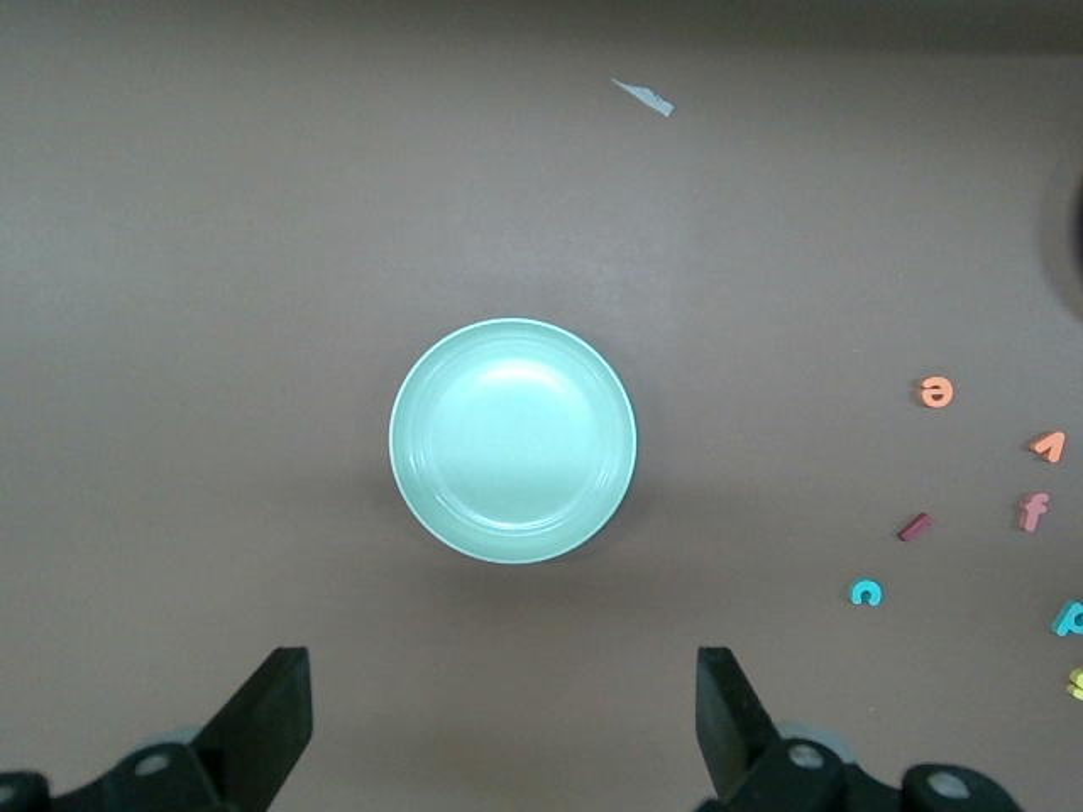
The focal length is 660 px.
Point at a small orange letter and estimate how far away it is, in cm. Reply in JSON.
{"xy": [938, 389], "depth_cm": 53.2}
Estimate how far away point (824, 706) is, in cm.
56.0
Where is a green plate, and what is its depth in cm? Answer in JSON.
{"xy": [513, 423], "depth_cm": 54.0}
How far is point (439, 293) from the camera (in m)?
0.54
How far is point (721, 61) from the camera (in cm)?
52.1
